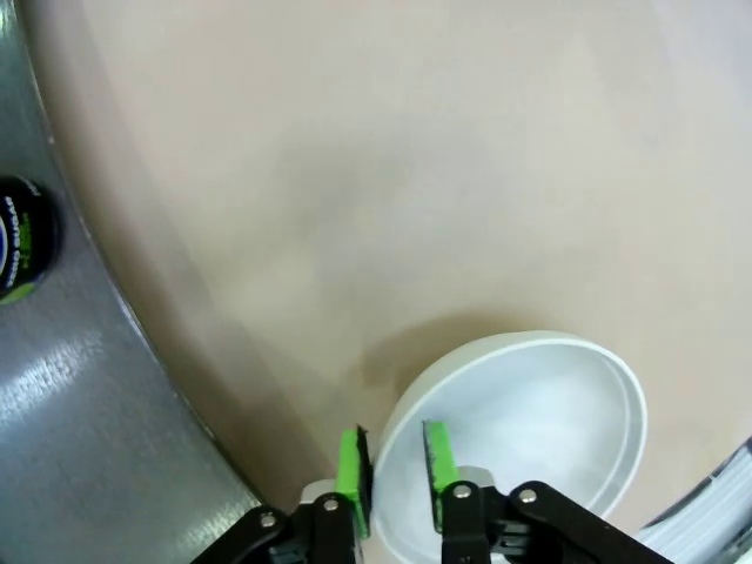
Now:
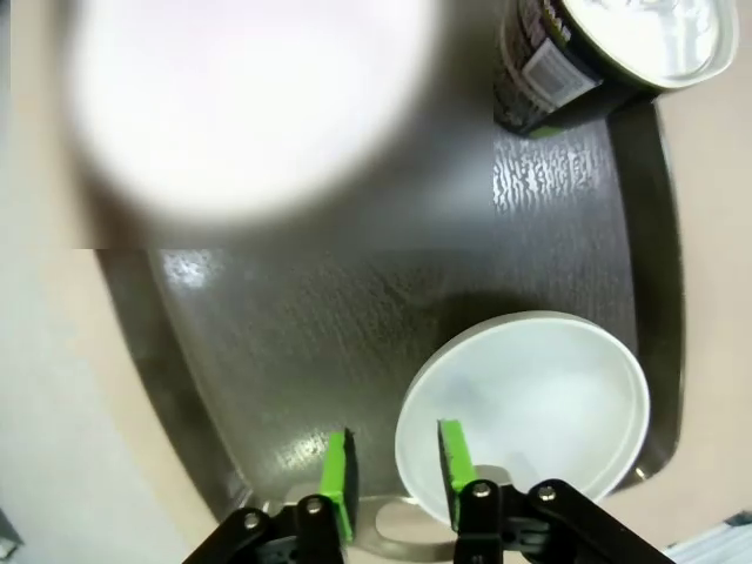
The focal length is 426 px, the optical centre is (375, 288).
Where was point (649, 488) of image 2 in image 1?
out of view
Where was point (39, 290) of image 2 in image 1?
out of view
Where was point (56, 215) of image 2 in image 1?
out of view
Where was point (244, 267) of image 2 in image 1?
out of view
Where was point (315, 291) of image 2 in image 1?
out of view
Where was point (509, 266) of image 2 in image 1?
[67, 416]
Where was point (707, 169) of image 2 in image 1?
[254, 239]
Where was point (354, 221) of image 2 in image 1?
out of view
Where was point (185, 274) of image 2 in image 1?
out of view
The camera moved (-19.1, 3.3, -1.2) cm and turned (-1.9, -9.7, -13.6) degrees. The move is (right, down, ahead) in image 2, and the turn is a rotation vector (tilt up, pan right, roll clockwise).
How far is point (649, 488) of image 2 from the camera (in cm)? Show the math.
Match in image 1: out of view, so can't triangulate
Estimated depth: about 22.7 cm
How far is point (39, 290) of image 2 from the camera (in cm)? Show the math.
Match in image 1: out of view, so can't triangulate
Estimated depth: about 23.9 cm
